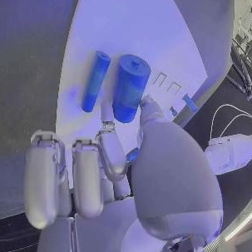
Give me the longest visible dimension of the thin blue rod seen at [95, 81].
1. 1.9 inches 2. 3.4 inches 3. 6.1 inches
1.
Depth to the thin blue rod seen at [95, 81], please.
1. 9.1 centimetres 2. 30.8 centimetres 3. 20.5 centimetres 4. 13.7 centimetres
1.
